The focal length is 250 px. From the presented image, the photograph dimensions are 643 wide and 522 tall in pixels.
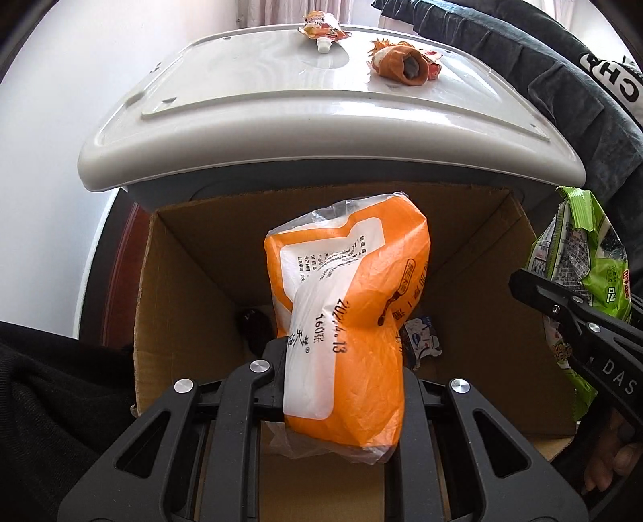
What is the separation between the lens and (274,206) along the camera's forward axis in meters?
0.195

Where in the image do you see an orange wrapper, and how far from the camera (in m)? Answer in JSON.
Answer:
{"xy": [402, 66], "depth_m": 0.171}

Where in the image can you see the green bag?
(582, 276)

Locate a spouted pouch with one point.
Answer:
(321, 31)

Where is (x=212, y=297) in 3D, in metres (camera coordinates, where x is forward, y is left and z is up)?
(0.295, 0.144, -0.046)

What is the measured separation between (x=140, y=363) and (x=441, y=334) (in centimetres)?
42.5

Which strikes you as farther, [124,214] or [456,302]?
[124,214]

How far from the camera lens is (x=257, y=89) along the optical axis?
0.563 ft

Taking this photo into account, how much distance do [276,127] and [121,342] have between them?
21.63 inches

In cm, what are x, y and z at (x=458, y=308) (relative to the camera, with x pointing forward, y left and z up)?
(33.5, -20.6, -7.1)

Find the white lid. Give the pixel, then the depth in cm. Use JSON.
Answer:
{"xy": [281, 133], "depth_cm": 14.0}

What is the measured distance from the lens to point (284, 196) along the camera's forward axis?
0.188 meters

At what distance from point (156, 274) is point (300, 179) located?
0.453 ft

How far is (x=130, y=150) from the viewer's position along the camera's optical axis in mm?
128

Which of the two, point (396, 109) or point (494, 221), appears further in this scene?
point (494, 221)

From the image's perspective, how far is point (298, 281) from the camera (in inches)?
3.77

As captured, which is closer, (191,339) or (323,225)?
(323,225)

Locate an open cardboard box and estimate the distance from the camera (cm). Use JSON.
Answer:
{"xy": [181, 289], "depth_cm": 20.6}

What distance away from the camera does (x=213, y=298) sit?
0.294m

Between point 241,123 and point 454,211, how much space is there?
0.215 meters

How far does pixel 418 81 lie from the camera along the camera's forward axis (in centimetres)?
19.2

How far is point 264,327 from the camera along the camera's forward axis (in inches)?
15.43
